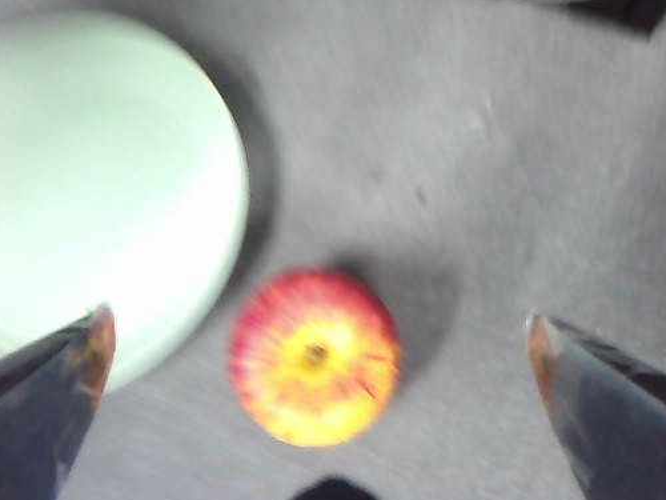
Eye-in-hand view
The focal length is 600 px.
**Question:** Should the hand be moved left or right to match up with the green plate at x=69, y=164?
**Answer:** left

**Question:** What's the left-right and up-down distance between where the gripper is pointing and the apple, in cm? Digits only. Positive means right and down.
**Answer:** [-0.3, +5.8]

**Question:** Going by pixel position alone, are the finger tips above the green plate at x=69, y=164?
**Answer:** no

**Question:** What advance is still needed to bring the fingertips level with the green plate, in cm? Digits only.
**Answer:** 20.2

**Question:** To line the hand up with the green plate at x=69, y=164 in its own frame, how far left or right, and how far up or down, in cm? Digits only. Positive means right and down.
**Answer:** [-13.9, +2.5]

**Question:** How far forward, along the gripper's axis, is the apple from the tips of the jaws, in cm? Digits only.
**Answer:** 8.0

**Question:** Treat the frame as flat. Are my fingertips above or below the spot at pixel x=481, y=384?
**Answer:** above

